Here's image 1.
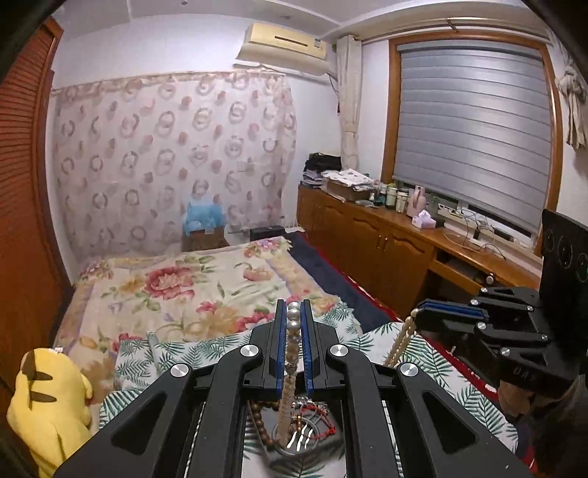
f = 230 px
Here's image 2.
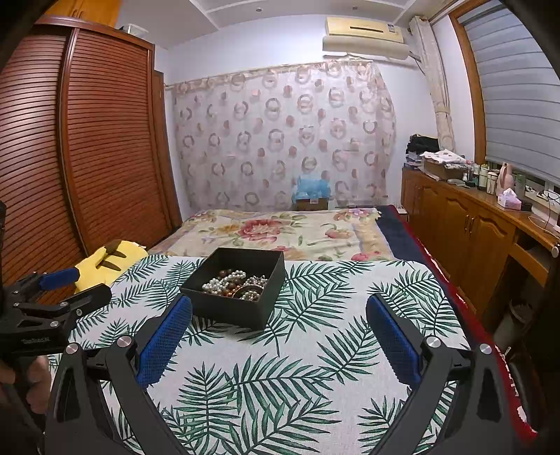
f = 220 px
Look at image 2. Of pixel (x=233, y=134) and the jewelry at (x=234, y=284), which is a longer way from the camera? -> Pixel (x=233, y=134)
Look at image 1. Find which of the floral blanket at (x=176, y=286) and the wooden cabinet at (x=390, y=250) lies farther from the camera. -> The wooden cabinet
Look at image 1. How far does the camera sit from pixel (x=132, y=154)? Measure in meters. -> 1.37 m
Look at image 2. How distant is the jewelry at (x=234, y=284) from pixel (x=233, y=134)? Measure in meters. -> 2.02 m
